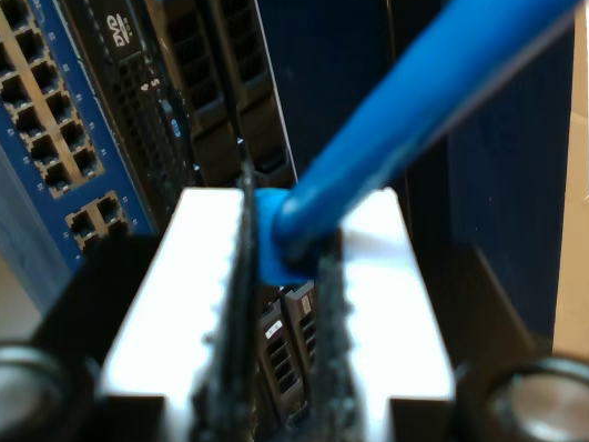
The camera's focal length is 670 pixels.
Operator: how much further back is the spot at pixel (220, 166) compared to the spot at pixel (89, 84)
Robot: about 56 mm
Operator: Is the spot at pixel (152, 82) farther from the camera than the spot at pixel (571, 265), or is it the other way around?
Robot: the spot at pixel (571, 265)
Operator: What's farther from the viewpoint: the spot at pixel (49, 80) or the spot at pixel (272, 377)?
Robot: the spot at pixel (272, 377)
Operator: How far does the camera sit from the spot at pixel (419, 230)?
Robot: about 507 mm
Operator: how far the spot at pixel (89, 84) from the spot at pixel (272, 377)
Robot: about 231 mm
